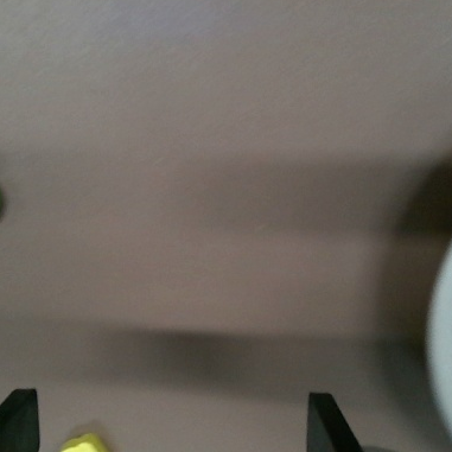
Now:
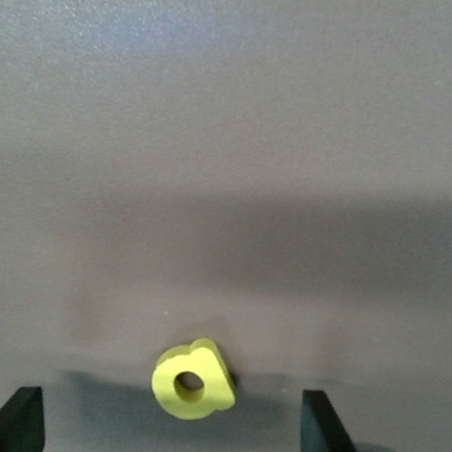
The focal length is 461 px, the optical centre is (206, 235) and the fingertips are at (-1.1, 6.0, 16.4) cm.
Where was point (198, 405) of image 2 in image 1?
out of view
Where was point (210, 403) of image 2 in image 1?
out of view
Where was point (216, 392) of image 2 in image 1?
out of view
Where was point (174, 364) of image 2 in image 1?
out of view
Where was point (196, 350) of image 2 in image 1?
[83, 443]
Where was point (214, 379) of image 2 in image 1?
out of view
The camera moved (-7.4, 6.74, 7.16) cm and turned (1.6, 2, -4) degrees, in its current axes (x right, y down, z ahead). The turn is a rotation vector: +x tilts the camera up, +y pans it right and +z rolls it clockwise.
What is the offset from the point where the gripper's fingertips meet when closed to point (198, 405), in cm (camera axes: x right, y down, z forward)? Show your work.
Same point in image 1: out of view, so can't triangulate
Estimated depth ≈ 15.4 cm
Right of the camera = (x - centre x) × depth / focal length = (198 - 206) × 15.4 / 461 = -0.3 cm
Down from the camera = (y - centre y) × depth / focal length = (405 - 235) × 15.4 / 461 = 5.7 cm
Offset = (right, down, depth) - fingertips = (-0.3, 5.7, 15.4) - (-1.1, 6.0, 16.4) = (0.8, -0.3, -1.0) cm
Between the fingers? yes
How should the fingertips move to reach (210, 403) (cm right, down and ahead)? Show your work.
Same point in image 1: out of view, so can't triangulate
Estimated depth ≈ 15.3 cm
Right of the camera = (x - centre x) × depth / focal length = (210 - 206) × 15.3 / 461 = 0.1 cm
Down from the camera = (y - centre y) × depth / focal length = (403 - 235) × 15.3 / 461 = 5.6 cm
Offset = (right, down, depth) - fingertips = (0.1, 5.6, 15.3) - (-1.1, 6.0, 16.4) = (1.2, -0.4, -1.1) cm
Between the fingers? yes
